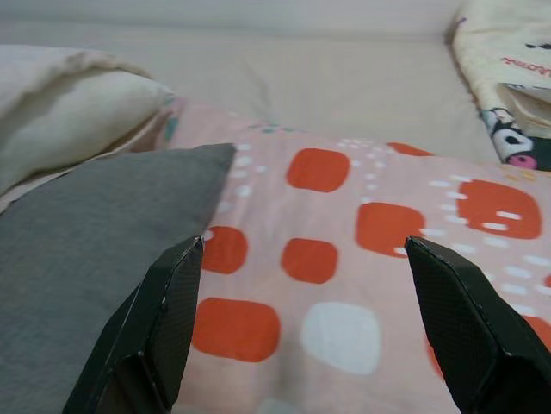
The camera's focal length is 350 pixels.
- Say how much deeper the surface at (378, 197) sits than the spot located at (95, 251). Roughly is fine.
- 77 mm.
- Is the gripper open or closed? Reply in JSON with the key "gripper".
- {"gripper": "open"}
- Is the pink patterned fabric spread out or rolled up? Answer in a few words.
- Spread out
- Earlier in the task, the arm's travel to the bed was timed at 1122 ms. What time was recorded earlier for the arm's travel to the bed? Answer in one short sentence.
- The recorded travel time was 1122 ms.
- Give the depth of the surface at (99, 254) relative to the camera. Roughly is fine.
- 245 mm.
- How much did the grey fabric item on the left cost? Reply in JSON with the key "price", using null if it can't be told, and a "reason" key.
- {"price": null, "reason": "The photo can't show what the item cost."}
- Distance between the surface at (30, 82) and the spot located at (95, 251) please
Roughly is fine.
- 161 mm.
